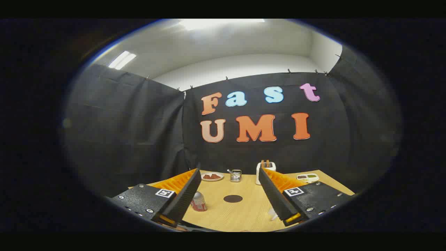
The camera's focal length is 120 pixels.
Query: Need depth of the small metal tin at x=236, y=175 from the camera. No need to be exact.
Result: 0.64 meters.
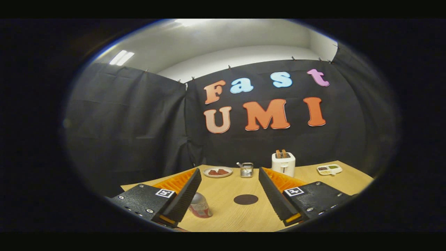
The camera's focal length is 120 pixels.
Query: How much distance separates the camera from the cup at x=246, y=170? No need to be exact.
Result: 0.53 meters.
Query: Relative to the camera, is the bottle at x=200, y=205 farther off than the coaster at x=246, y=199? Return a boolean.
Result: False
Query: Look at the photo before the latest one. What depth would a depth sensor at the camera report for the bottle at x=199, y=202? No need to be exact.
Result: 0.28 meters.
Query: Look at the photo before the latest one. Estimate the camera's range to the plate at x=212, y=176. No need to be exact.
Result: 0.72 meters.
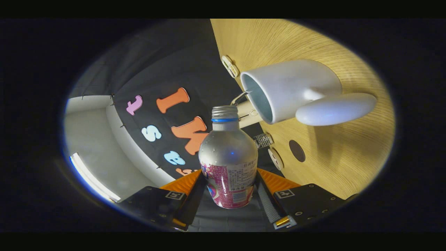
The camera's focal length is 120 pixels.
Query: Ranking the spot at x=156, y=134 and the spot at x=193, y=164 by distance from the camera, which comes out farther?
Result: The spot at x=193, y=164.
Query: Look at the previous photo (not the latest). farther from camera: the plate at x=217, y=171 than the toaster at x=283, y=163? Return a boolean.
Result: True
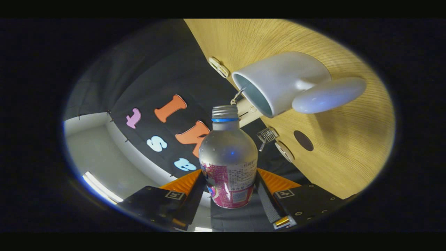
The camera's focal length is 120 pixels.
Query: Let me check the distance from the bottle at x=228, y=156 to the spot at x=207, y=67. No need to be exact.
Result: 0.70 meters.
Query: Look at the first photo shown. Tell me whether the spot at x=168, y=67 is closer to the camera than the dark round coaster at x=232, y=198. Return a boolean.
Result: False
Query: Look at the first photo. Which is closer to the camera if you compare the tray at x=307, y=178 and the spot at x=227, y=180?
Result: The tray at x=307, y=178.
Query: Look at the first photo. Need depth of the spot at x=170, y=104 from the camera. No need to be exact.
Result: 1.11 meters.
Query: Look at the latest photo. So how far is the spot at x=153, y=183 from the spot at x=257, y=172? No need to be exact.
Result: 1.80 meters.
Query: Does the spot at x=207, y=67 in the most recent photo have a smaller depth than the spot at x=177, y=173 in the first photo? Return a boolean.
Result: True
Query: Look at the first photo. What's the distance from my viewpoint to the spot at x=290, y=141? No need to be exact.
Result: 0.74 meters.
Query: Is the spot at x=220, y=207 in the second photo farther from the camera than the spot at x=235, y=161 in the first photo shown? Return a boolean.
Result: False
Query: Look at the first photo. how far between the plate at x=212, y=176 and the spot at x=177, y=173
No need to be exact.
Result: 0.55 meters.
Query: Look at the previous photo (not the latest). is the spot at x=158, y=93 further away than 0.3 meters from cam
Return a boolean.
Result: True
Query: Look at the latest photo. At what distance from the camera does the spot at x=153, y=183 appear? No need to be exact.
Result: 1.23 meters.
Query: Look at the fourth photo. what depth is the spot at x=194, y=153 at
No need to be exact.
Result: 0.82 meters.
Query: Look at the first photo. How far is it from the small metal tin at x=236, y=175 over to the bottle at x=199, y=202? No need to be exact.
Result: 0.38 meters.
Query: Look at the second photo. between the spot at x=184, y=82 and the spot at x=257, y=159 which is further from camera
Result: The spot at x=184, y=82.
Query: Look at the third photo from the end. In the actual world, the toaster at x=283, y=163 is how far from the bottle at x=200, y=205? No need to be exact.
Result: 0.35 meters.
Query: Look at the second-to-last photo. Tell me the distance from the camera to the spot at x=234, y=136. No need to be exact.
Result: 0.11 meters.
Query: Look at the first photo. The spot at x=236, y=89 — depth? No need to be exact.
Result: 0.98 meters.
